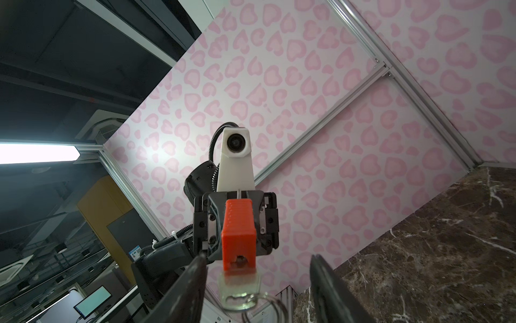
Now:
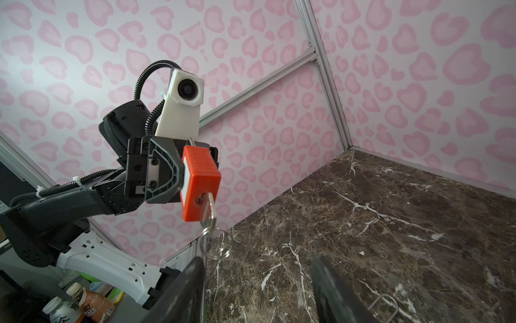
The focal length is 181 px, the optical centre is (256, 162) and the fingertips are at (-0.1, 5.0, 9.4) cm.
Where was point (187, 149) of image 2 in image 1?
[228, 203]
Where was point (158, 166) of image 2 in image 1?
[215, 221]
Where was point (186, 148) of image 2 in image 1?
[227, 202]
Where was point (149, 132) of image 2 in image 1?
[214, 187]
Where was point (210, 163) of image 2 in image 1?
[247, 218]
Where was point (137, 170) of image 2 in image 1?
[202, 227]
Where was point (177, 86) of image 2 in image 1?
[226, 142]
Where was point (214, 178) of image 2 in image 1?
[248, 236]
